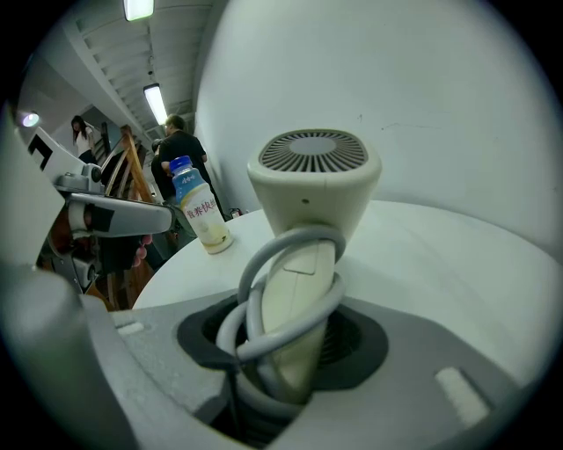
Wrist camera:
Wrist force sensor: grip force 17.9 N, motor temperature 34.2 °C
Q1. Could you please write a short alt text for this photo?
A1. A pale hair dryer wrapped in its grey cord is seen up close at a gripper, with a white table and a bottle behind it.

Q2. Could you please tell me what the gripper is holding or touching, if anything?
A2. It appears to be holding or touching a pale hair dryer with a grey cord wrapped around its handle.

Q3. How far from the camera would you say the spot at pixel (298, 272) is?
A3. Around 6.7 cm

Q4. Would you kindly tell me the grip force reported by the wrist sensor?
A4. 17.9 N

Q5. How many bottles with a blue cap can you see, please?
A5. One bottle

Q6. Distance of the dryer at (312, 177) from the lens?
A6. Around 5.9 cm

